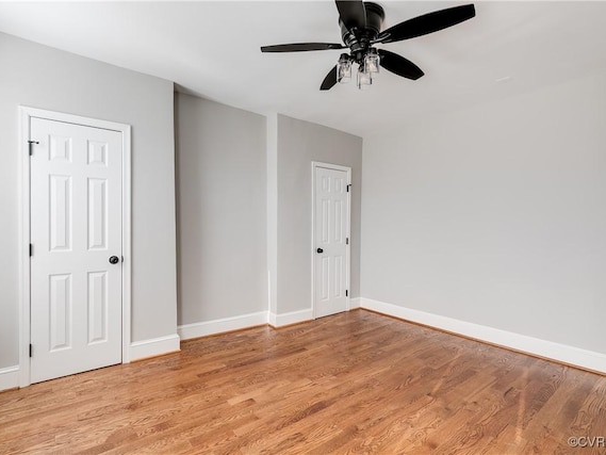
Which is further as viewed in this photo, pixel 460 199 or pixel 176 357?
pixel 460 199

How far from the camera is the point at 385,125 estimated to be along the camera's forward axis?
429cm

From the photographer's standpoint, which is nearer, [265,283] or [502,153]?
[502,153]

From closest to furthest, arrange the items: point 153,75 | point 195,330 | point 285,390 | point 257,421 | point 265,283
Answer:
point 257,421 → point 285,390 → point 153,75 → point 195,330 → point 265,283

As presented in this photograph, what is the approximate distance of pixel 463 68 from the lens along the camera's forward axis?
2.74 meters

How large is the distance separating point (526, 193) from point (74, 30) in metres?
4.22

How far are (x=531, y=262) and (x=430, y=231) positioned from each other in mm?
1104

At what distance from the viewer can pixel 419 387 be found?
2511mm

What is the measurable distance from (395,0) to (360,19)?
1.19 ft

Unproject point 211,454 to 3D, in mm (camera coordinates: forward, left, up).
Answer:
(1723, 514, -1269)

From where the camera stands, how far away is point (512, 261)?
3348 mm

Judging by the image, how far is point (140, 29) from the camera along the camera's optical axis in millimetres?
2189

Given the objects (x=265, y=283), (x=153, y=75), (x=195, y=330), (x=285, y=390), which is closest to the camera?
(x=285, y=390)

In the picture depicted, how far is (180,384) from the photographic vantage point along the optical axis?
2.46 meters

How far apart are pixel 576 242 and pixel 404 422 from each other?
7.76 feet

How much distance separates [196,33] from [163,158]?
1.20 metres

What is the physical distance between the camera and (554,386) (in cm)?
258

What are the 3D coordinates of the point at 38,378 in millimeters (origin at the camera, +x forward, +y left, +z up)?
(2404, 2099, -1201)

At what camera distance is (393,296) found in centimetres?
444

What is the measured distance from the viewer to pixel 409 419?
2098mm

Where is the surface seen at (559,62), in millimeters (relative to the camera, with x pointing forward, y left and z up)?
(2630, -2114, 1362)

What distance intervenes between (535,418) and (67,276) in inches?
144

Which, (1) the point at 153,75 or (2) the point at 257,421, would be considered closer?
(2) the point at 257,421
